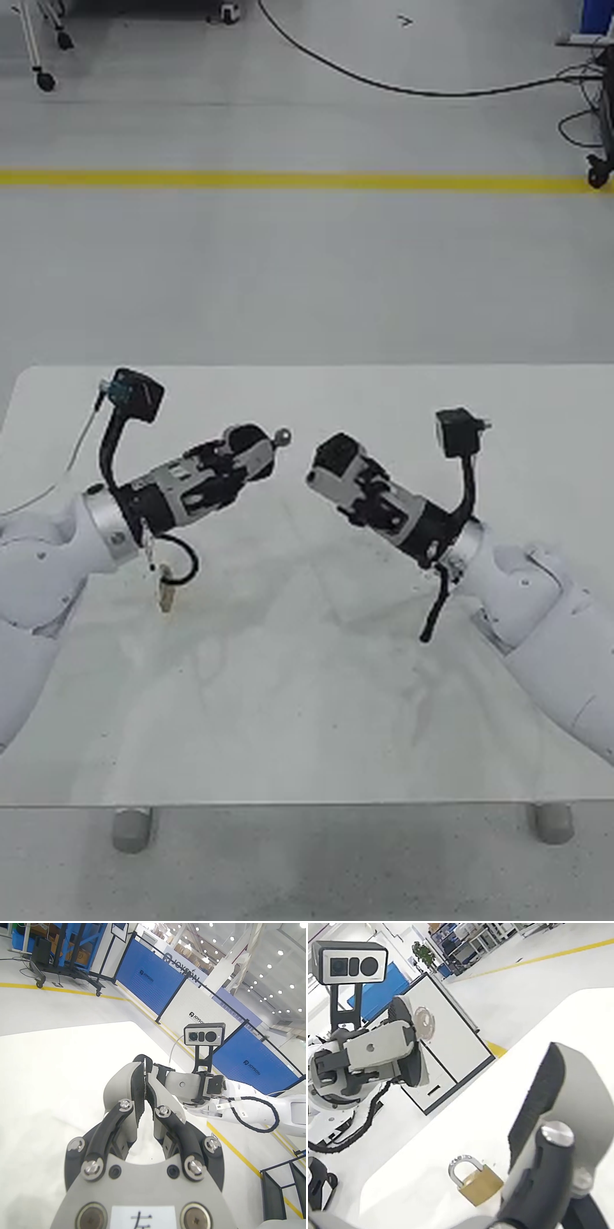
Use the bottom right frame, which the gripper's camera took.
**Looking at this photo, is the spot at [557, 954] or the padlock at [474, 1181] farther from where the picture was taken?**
spot at [557, 954]

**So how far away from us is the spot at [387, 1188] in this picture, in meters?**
0.519

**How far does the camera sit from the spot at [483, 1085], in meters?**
0.567

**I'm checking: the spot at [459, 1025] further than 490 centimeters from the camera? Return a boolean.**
False

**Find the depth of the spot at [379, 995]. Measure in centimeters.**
212.3

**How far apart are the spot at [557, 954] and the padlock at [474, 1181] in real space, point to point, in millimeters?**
3869

